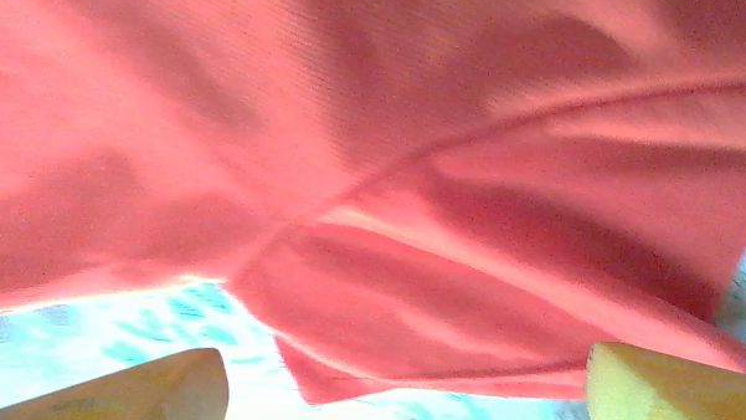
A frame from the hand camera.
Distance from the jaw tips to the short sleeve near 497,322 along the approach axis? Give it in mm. 53 mm from the fingertips.
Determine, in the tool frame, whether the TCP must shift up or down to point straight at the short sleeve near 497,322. It's down in the gripper's frame.
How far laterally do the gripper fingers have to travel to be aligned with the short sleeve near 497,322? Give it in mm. Should be 30 mm to the right.
